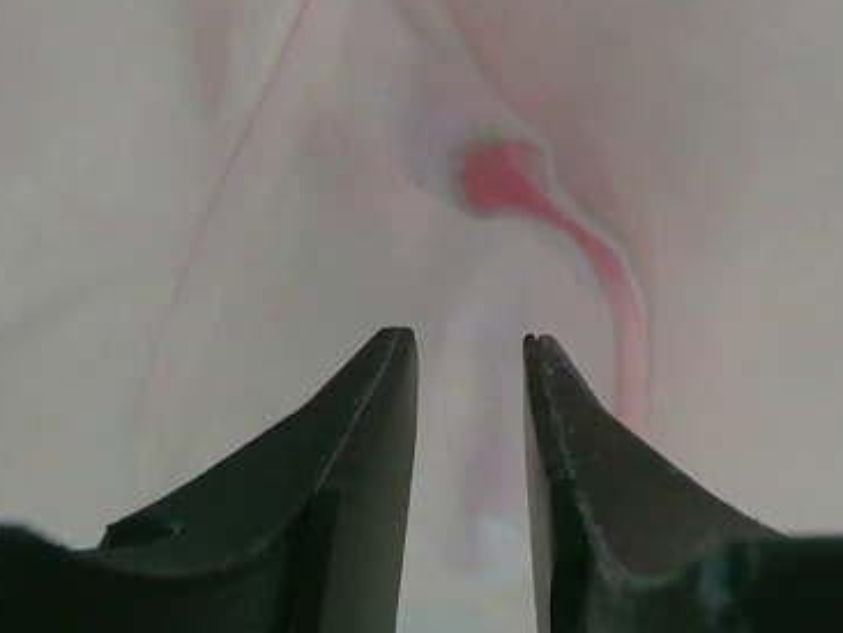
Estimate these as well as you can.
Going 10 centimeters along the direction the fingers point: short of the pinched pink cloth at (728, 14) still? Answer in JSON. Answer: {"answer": false}
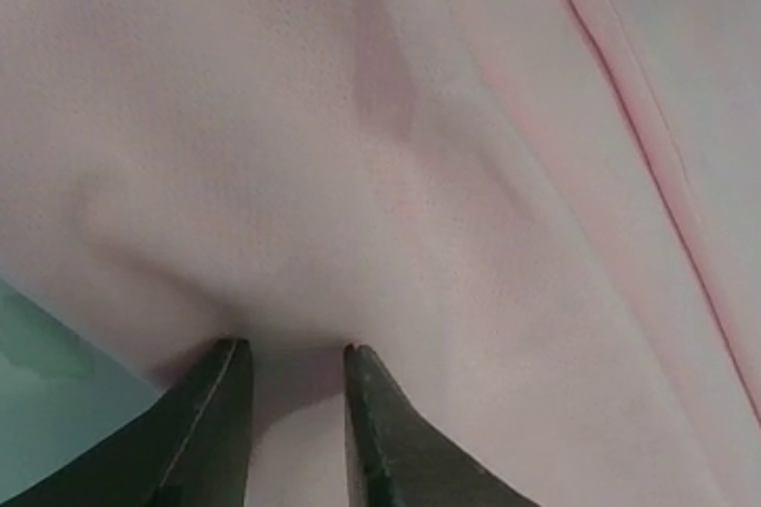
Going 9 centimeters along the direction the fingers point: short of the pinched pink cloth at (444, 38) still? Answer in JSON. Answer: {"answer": false}
